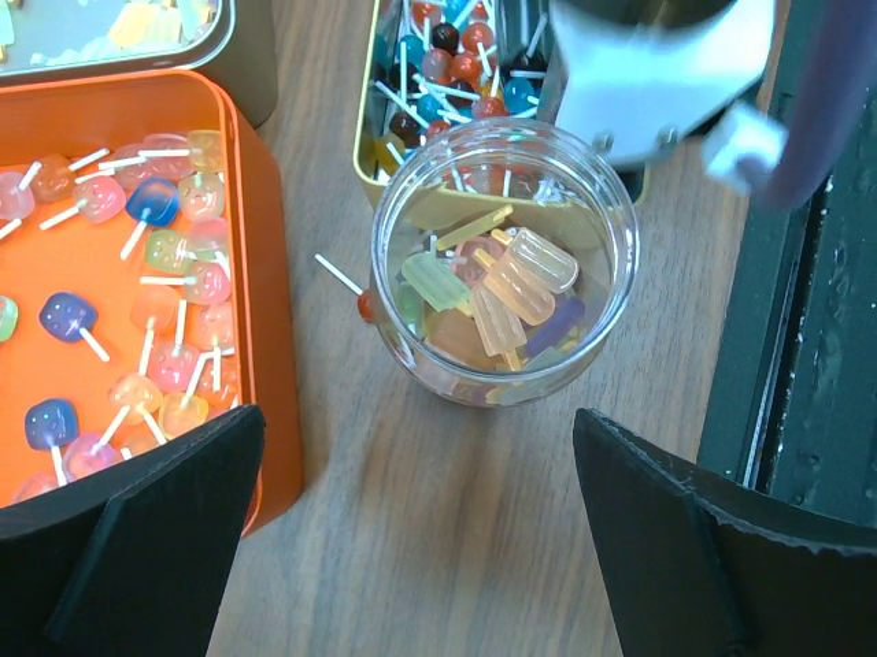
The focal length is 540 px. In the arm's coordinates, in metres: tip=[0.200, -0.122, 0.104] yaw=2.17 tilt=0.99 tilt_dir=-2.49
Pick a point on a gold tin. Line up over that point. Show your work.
Gold tin: pixel (233, 54)
Going straight down, the gripper lands at: (441, 418)
Gap right in the image: about -0.083 m
Gap up in the image: about 0.149 m
Image right, in the arm's axes = (cos(yaw), sin(yaw)) = (cos(2.17), sin(2.17)) = (-0.564, 0.826)
Image up, in the arm's axes = (-sin(yaw), cos(yaw)) = (-0.826, -0.564)
Move = gap right * image right + gap up * image up = -0.083 * (-0.564, 0.826) + 0.149 * (-0.826, -0.564) = (-0.076, -0.153) m
Goal = tip + move = (0.200, -0.122) + (-0.076, -0.153) = (0.124, -0.275) m
Length of the move = sqrt((-0.076)^2 + (-0.153)^2) = 0.171 m
Lined up before moving (within 0.02 m)? 0.171 >= 0.02, so no
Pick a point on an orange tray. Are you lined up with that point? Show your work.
Orange tray: pixel (77, 117)
Going straight down, the gripper lands at: (441, 418)
Gap right in the image: about -0.155 m
Gap up in the image: about 0.128 m
Image right, in the arm's axes = (cos(yaw), sin(yaw)) = (cos(2.17), sin(2.17)) = (-0.564, 0.826)
Image up, in the arm's axes = (-sin(yaw), cos(yaw)) = (-0.826, -0.564)
Move = gap right * image right + gap up * image up = -0.155 * (-0.564, 0.826) + 0.128 * (-0.826, -0.564) = (-0.018, -0.200) m
Goal = tip + move = (0.200, -0.122) + (-0.018, -0.200) = (0.182, -0.322) m
Length of the move = sqrt((-0.018)^2 + (-0.200)^2) = 0.201 m
Lined up (within 0.02 m)? 0.201 >= 0.02, so no
